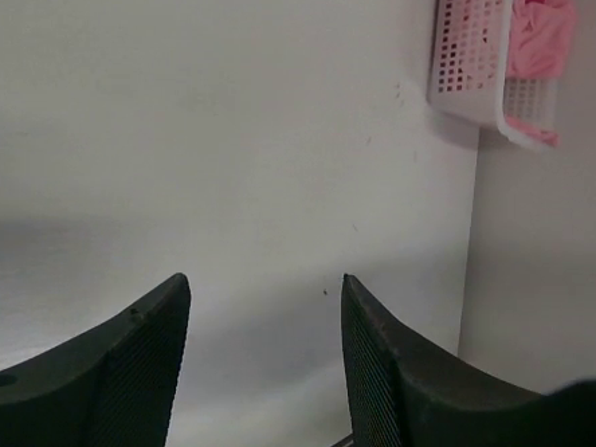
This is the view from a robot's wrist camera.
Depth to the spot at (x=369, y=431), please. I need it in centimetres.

It's 9.4 centimetres away.

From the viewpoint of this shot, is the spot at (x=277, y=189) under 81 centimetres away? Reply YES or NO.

YES

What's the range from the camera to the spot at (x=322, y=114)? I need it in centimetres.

Its depth is about 50.1 centimetres.

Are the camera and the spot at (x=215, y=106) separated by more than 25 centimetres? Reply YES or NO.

YES

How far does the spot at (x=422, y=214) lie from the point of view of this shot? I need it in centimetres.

Its depth is about 71.1 centimetres.

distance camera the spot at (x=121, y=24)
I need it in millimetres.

I'd say 319 millimetres.

